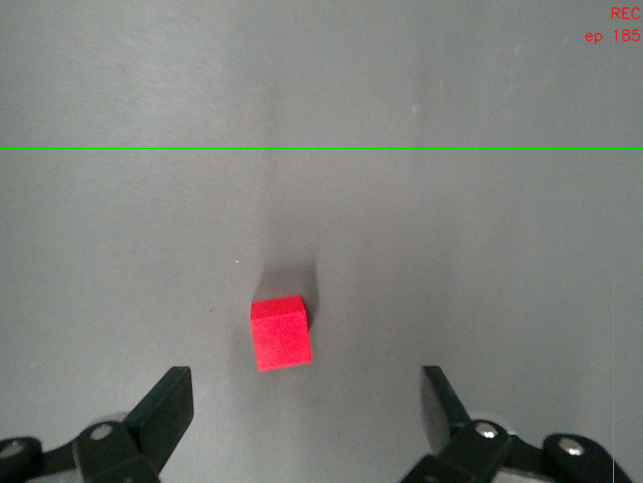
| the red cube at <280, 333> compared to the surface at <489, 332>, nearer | the red cube at <280, 333> |
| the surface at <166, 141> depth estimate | 24.4 cm |
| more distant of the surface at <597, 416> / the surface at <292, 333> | the surface at <597, 416> |
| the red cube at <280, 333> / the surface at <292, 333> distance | 0.7 cm |
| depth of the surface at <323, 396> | 29.0 cm |
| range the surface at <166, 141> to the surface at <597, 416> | 40.7 cm |
